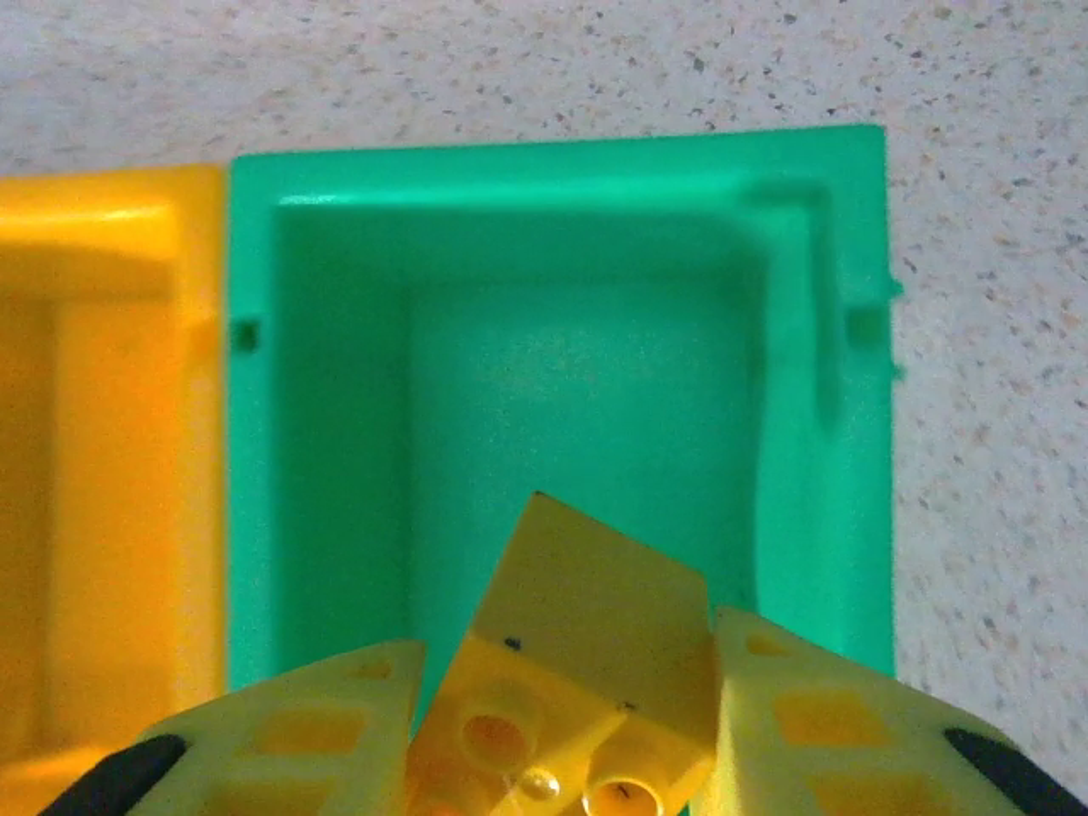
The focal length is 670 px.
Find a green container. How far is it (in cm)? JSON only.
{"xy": [633, 330], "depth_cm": 19.0}
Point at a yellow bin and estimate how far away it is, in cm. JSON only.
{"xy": [111, 255], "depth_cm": 15.6}
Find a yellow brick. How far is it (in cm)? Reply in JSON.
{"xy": [575, 697], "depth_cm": 7.6}
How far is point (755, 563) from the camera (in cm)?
16.2
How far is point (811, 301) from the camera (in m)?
0.123
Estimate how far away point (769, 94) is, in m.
0.190
